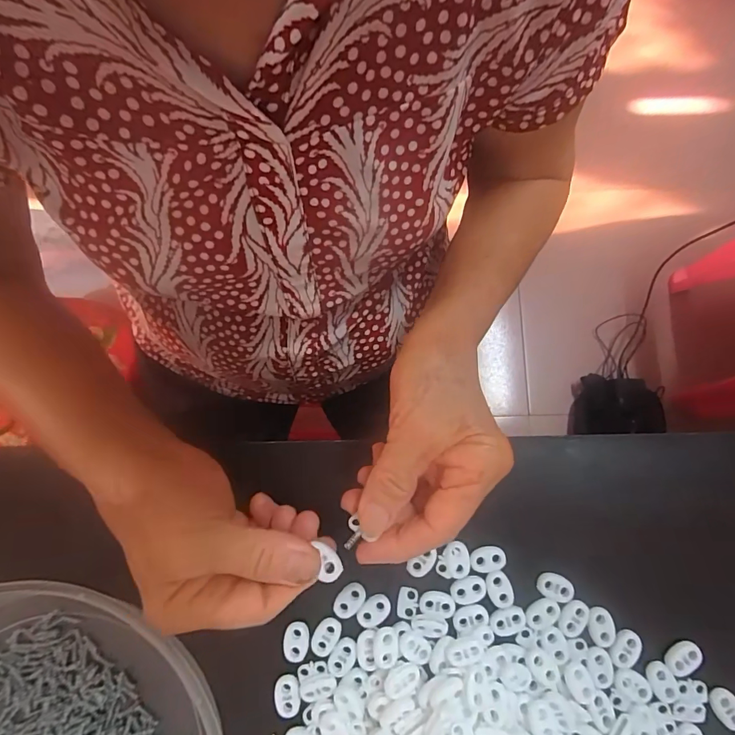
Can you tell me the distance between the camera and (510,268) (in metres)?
0.282

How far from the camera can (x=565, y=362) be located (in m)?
1.090

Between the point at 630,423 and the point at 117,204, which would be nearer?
the point at 117,204

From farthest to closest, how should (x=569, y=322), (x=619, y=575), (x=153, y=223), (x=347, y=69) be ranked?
(x=569, y=322) > (x=619, y=575) > (x=153, y=223) > (x=347, y=69)

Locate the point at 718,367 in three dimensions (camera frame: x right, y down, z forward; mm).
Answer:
(799, 1, 935)

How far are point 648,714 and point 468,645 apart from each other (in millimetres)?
115

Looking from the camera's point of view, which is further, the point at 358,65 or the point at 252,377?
the point at 252,377

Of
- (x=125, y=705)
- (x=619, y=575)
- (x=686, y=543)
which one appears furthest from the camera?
(x=619, y=575)

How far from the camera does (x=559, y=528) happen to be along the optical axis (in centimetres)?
41.6

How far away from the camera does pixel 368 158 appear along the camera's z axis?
0.229 meters

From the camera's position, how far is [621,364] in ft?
3.375

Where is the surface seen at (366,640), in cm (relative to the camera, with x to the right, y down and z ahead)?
(0.0, 17.0, 26.0)

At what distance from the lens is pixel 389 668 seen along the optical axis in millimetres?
250

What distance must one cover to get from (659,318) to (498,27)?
115.4cm

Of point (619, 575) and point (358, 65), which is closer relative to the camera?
point (358, 65)

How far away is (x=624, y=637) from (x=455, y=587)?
0.108m

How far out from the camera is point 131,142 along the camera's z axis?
0.678 feet

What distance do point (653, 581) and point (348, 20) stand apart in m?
0.415

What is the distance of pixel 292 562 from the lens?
0.682 ft

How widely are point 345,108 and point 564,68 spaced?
12.4 cm

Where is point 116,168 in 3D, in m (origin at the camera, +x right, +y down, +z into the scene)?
(-0.123, -0.097, 0.220)

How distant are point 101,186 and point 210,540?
0.185m

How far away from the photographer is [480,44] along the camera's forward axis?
206 mm
